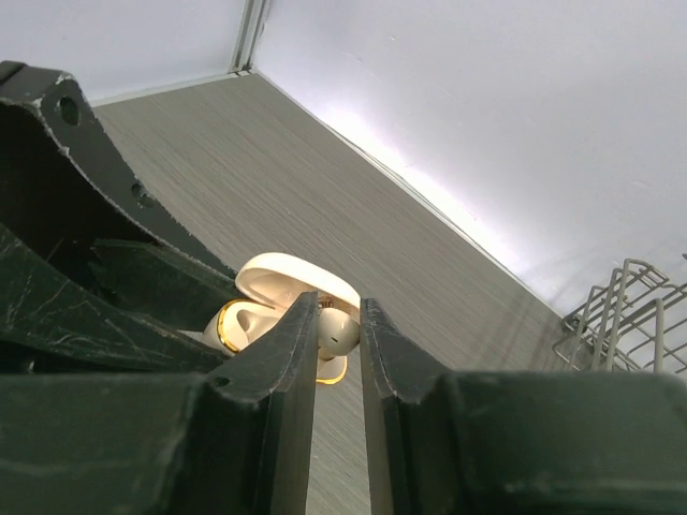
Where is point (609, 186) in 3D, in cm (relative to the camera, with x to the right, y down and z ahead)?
(37.5, -10.1, 59.2)

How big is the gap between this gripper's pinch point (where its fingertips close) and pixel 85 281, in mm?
92

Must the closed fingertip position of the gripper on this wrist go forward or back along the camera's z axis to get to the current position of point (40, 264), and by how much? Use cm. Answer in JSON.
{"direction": "back", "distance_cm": 4.5}

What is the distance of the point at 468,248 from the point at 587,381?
68.6 cm

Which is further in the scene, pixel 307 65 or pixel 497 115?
pixel 307 65

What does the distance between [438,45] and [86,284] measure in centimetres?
63.0

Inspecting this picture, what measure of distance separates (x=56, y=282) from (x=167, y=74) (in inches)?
27.91

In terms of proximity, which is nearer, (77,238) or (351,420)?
(77,238)

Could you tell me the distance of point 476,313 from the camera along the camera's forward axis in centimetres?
60.0

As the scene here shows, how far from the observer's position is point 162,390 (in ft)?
0.107

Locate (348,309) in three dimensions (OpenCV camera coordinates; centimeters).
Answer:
(0.1, 2.0, 15.8)

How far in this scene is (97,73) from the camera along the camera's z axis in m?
0.599

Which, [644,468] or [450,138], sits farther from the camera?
[450,138]

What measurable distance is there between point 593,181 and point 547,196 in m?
0.065

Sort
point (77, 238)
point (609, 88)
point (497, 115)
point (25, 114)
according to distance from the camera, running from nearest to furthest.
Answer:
point (25, 114) → point (77, 238) → point (609, 88) → point (497, 115)

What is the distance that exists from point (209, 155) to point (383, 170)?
306 millimetres

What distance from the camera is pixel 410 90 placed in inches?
27.21

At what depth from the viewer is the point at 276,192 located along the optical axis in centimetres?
59.4

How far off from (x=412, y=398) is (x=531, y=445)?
1.3 cm

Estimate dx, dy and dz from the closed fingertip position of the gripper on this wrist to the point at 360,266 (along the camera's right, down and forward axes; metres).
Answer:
(0.023, -0.005, 0.418)

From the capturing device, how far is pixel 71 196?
12.6 centimetres

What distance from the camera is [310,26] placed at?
735mm

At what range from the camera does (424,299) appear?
1.888 ft

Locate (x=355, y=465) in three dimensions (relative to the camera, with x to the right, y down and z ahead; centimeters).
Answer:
(1.0, 19.7, 39.6)

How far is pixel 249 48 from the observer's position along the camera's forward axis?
2.617ft

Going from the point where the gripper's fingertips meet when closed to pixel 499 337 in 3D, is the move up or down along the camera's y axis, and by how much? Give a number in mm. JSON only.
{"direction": "down", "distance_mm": 95}

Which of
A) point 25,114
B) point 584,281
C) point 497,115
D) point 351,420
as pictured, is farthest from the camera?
point 584,281
